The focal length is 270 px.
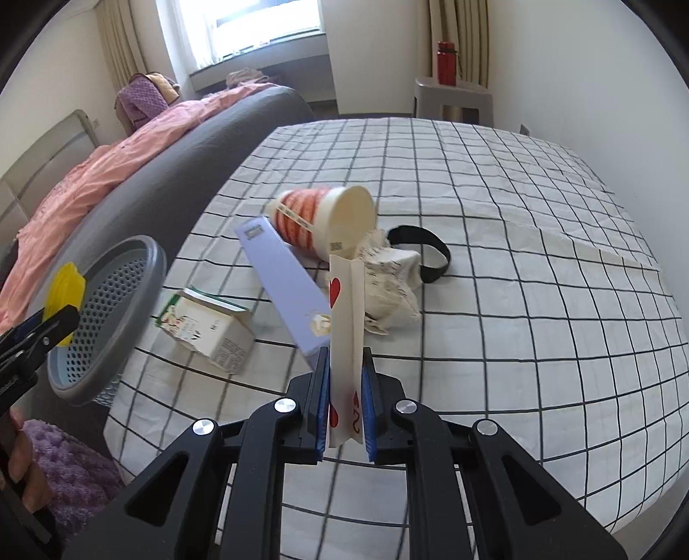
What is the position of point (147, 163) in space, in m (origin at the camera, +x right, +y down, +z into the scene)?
(-0.515, -0.310, 0.501)

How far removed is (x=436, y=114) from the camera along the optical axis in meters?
0.76

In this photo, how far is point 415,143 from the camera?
0.39 metres

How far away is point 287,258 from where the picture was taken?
19.2 centimetres

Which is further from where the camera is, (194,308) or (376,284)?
(194,308)

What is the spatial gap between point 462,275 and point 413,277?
2.65 inches

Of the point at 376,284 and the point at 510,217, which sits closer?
the point at 376,284

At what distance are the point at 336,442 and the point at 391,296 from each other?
94mm

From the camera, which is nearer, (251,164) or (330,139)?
(251,164)

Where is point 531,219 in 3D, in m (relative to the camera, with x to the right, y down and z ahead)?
(0.216, -0.072, 0.246)

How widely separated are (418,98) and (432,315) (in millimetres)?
917

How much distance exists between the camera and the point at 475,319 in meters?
0.19

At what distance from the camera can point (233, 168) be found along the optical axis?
68.0cm

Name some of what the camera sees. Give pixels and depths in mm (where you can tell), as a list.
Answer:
- black band (425, 252)
- long purple box (284, 284): 177 mm
- red-and-white paper cup (327, 219): 189 mm
- small white carton (206, 323): 182 mm

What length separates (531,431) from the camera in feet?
0.41

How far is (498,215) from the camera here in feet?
0.82

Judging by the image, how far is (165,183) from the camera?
475mm

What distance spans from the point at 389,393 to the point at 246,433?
4.9 centimetres
